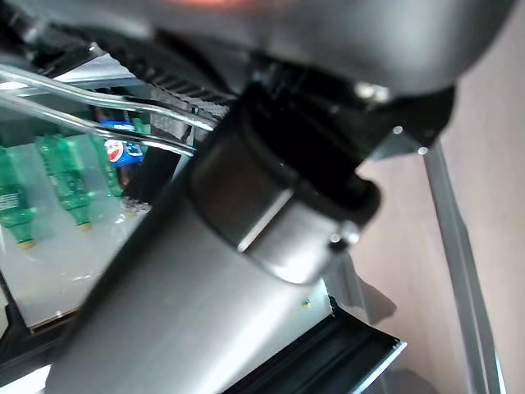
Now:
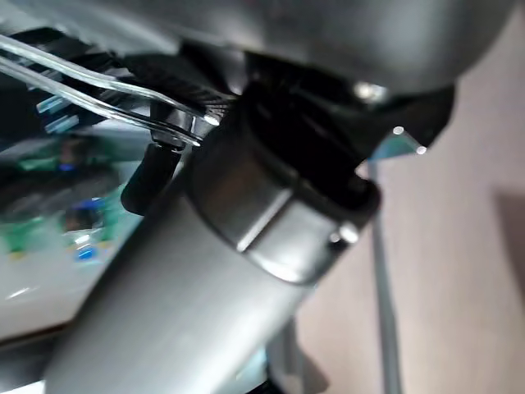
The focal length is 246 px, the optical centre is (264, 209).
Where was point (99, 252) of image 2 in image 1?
hidden
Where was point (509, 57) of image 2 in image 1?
out of view
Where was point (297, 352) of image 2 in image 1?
[356, 288]
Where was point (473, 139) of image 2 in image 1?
out of view
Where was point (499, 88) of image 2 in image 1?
out of view
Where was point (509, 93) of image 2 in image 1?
out of view
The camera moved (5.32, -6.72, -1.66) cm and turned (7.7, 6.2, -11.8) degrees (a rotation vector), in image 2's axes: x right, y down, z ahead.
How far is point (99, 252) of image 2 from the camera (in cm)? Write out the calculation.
In image 1: hidden, so can't triangulate
Depth ≈ 63.4 cm
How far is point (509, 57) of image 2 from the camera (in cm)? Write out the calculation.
In image 1: out of view, so can't triangulate
Depth ≈ 49.5 cm
